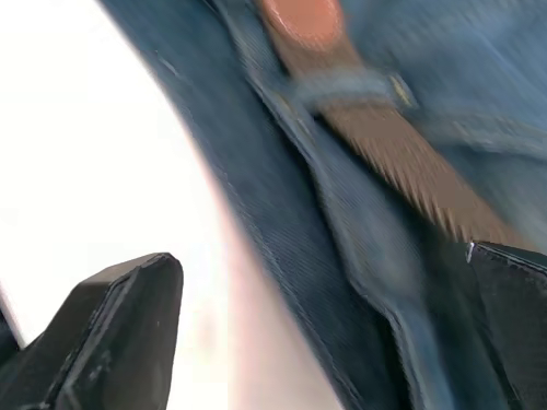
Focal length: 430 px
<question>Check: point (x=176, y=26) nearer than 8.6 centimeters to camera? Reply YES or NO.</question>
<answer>NO.</answer>
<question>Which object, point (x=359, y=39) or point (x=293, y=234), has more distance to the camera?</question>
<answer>Point (x=359, y=39).</answer>
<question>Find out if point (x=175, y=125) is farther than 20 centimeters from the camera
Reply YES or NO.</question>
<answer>NO.</answer>
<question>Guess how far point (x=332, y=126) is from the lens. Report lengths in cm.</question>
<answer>Around 13.0 centimeters.</answer>
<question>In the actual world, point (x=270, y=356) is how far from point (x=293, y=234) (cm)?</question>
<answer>Around 3.8 centimeters.</answer>
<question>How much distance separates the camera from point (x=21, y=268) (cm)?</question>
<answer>Around 13.5 centimeters.</answer>
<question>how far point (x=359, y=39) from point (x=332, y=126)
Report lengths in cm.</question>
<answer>Around 4.1 centimeters.</answer>
